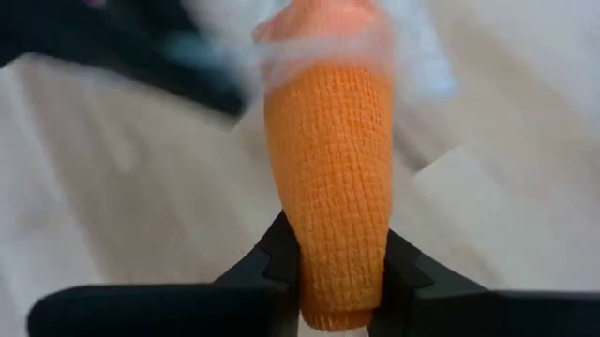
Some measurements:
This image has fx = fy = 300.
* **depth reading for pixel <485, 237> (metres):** 0.148
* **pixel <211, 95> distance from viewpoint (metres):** 0.083
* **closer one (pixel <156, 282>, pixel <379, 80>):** pixel <379, 80>
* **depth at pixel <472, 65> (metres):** 0.168
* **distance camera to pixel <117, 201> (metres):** 0.174
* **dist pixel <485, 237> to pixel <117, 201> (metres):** 0.198
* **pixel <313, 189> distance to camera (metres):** 0.079
